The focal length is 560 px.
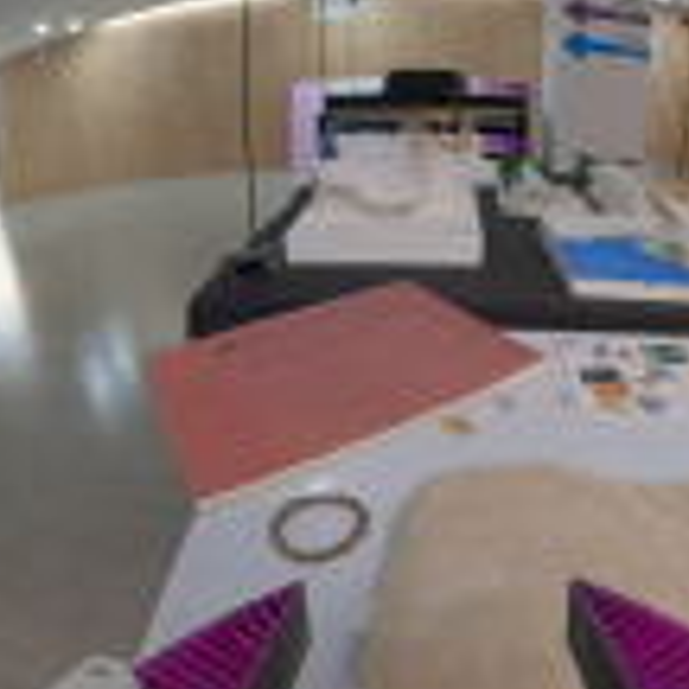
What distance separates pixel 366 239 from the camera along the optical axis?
0.941 m

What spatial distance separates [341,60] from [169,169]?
2.113 meters

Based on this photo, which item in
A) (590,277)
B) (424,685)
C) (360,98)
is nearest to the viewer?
(424,685)

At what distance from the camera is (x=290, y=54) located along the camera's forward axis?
16.367ft

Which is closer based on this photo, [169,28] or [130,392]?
[130,392]

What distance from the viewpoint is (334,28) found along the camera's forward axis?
4864 mm

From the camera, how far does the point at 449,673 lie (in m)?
0.263

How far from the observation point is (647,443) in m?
0.442

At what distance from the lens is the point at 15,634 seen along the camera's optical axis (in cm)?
109.3

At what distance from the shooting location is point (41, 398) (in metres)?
2.084

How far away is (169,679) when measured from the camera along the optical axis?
9.8 cm

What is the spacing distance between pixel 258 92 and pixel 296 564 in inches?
220.48

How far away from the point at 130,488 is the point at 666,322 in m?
1.511

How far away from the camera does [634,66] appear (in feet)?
9.400

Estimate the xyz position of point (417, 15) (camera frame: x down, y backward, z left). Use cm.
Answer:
(-318.3, -468.8, -56.9)

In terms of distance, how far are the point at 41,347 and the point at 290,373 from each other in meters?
2.435

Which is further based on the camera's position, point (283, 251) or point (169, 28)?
point (169, 28)

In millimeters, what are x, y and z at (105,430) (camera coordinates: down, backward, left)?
(290, -1865, 873)

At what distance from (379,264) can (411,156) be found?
0.844 feet

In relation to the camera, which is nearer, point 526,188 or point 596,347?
point 596,347

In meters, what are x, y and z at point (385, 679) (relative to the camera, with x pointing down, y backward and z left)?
(0.183, -0.267, -0.016)

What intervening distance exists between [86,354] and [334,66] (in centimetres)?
396.8

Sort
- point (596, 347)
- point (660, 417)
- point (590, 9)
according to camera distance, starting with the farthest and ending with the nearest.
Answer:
point (590, 9)
point (596, 347)
point (660, 417)
